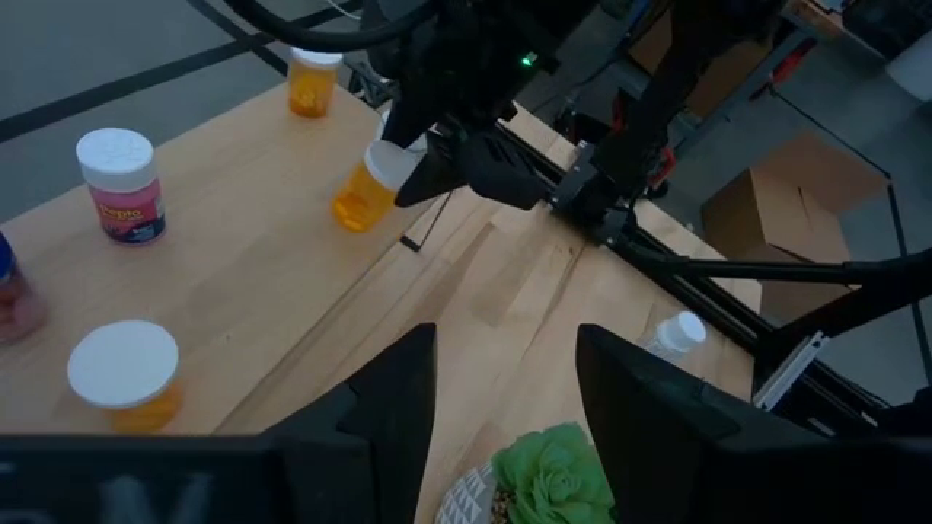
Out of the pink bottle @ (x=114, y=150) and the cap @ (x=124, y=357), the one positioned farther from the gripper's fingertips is the pink bottle.
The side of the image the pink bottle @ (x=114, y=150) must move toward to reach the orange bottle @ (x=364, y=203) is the right.
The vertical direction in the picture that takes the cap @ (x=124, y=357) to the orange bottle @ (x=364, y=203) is up.
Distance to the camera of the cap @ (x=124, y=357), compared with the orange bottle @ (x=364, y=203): closer.
